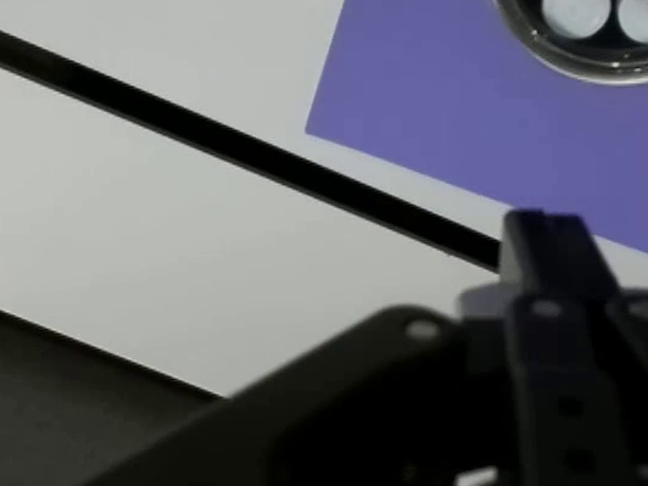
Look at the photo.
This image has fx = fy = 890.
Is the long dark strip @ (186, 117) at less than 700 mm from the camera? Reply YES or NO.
YES
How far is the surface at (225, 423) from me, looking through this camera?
103 mm
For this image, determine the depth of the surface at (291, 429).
101 mm
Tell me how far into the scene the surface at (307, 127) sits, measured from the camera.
422 mm
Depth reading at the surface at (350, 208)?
448 mm
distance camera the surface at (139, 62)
421 mm
